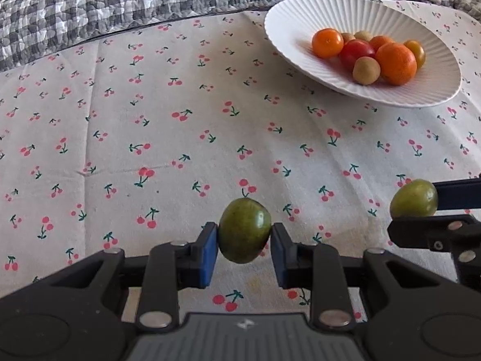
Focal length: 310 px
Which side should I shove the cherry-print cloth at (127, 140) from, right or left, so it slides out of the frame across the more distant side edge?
Left
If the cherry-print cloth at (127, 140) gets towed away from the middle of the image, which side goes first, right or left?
Left
